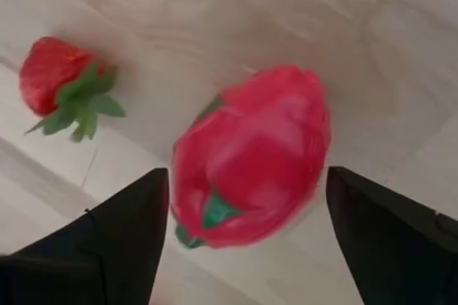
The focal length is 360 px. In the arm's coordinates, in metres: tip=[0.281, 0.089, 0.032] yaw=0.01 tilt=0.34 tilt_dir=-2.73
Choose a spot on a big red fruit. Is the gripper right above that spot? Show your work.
Big red fruit: at (251, 158)
Spot straight below the gripper: (246, 181)
Gap right in the image ≈ 0.002 m
Gap up in the image ≈ 0.011 m
Image right, in the arm's axes = (cos(yaw), sin(yaw)) = (cos(0.01), sin(0.01)) = (1.000, 0.010)
Image up, in the arm's axes = (-sin(yaw), cos(yaw)) = (-0.010, 1.000)
Move = gap right * image right + gap up * image up = 0.002 * (1.000, 0.010) + 0.011 * (-0.010, 1.000) = (0.002, 0.011) m
Goal = tip + move = (0.281, 0.089) + (0.002, 0.011) = (0.283, 0.100) m
Distance to move = sqrt(0.002^2 + 0.011^2) = 0.011 m
Lined up (within 0.02 m)? 0.011 < 0.02, so yes
